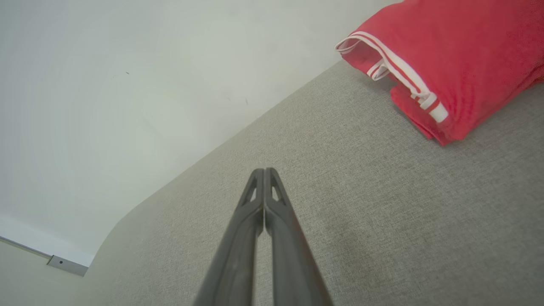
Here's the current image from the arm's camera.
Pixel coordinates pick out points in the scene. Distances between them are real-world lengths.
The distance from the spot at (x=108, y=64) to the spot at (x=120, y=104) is 4.0 inches.
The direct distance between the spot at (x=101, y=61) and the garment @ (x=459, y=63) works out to 26.6 inches.
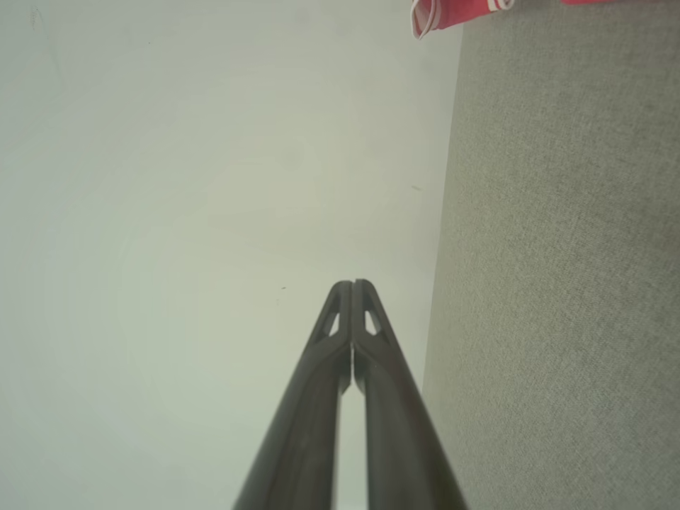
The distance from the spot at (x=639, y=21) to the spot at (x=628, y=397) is 6.5 inches.
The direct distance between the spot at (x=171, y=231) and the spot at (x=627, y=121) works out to 20.5 inches.
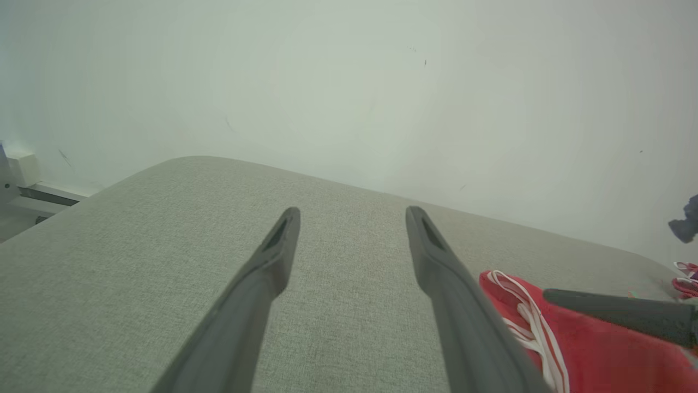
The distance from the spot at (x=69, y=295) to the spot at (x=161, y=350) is 3.9 inches.
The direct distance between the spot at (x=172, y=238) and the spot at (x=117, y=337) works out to 4.3 inches.
